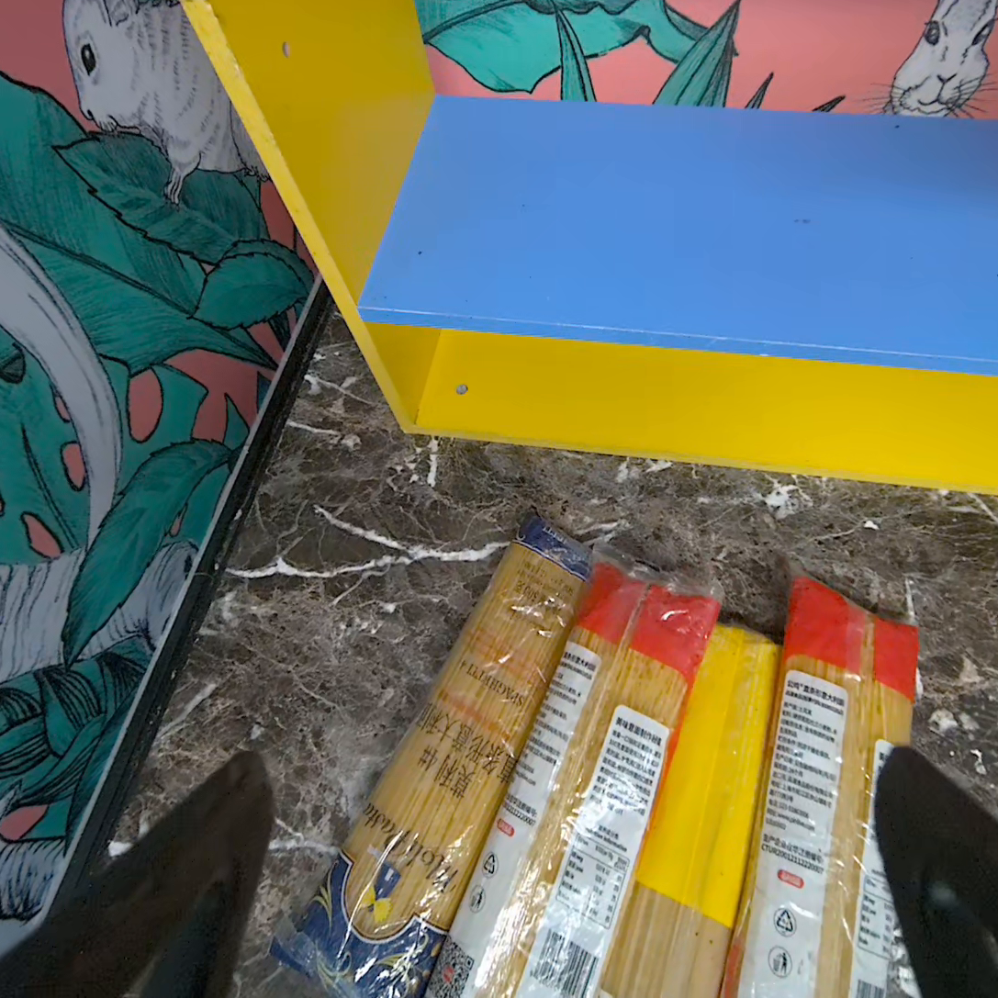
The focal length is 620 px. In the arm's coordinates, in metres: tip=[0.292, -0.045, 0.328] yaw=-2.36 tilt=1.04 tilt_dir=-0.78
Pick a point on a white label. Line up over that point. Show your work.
White label: pixel (577, 931)
Going straight down, the gripper lands at: (580, 833)
Error right in the image ≈ -0.002 m
Error up in the image ≈ -0.039 m
Image right, in the arm's axes = (cos(yaw), sin(yaw)) = (cos(-2.36), sin(-2.36)) = (-0.710, -0.704)
Image up, in the arm's axes = (-sin(yaw), cos(yaw)) = (0.704, -0.710)
Move = error right × image right + error up × image up = -0.002 × (-0.710, -0.704) + (-0.039) × (0.704, -0.710) = (-0.026, 0.029) m
Target = tip + move = (0.292, -0.045) + (-0.026, 0.029) = (0.266, -0.016) m
Distance to move = √((-0.026)² + 0.029²) = 0.039 m
Lined up before the move (within 0.02 m)? 0.039 ≥ 0.02, so no
